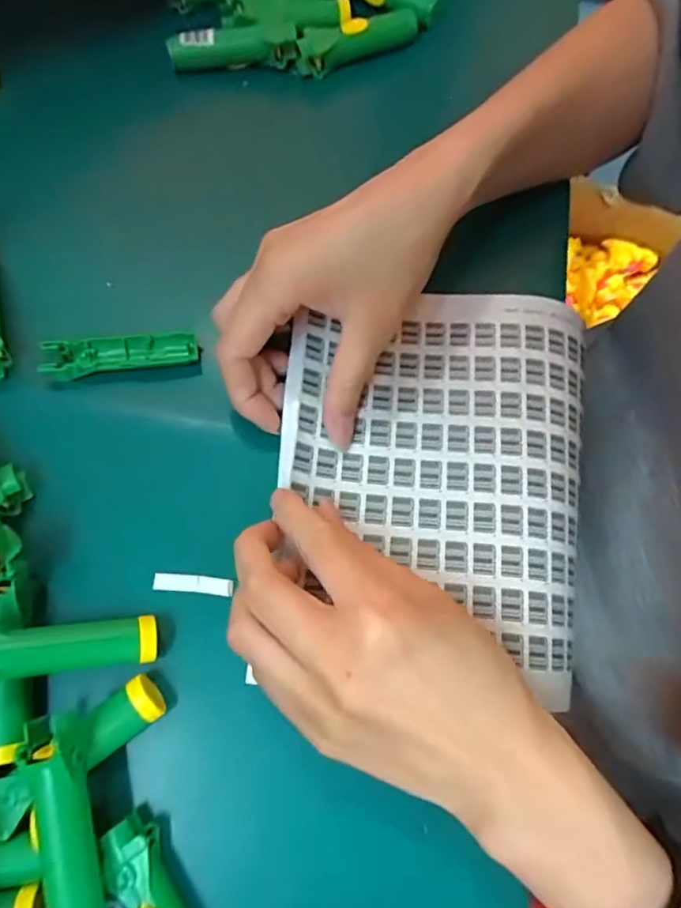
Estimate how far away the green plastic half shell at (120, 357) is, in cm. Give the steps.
Edges: (39, 363), (201, 349)
Real size ≈ 8.3 cm
Size in pixels = √((201 - 39)² + (363 - 349)²) = 163 px
Focal length ≈ 560 px
Depth = focal length × real size / size in pixels = 560 × 8.3 / 163 = 28.5 cm
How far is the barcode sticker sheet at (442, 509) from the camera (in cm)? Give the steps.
Edges: (543, 297), (546, 708)
Real size ≈ 20.4 cm
Size in pixels = √((546 - 543)² + (708 - 297)²) = 411 px
Depth = focal length × real size / size in pixels = 560 × 20.4 / 411 = 27.8 cm
